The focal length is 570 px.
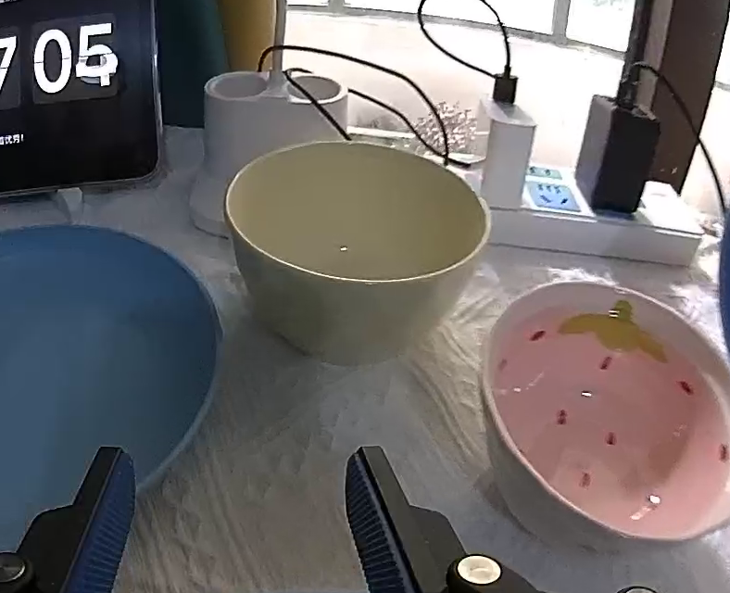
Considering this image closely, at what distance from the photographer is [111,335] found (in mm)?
251

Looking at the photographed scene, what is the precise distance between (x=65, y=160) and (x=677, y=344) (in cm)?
36.3

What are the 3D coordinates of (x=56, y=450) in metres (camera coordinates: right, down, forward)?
(-0.123, 0.064, 0.201)

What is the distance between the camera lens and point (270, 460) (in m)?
0.219

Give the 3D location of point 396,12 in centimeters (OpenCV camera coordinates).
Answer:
(14.2, -93.9, 174.4)

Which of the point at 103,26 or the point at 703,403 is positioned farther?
the point at 103,26

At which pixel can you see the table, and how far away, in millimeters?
(294,520), 200 millimeters

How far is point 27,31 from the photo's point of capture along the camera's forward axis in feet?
0.986

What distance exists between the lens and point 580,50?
1745 millimetres

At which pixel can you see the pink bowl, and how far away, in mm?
(618,418), 239 mm

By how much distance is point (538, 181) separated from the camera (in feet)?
1.216

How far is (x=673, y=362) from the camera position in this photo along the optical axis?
22.6 centimetres

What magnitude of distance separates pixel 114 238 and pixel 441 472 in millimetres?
197

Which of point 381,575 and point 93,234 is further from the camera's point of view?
point 93,234

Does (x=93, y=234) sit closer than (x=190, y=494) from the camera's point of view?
No

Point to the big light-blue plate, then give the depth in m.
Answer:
(16,381), 0.222 m

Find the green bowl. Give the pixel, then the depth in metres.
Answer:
(354, 251), 0.303 metres

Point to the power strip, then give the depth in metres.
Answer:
[599,223], 0.343 metres

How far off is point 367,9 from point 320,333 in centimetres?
179.0

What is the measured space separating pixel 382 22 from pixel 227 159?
158.7cm

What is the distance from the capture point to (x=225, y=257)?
1.021 feet

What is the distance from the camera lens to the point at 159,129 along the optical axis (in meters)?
0.339
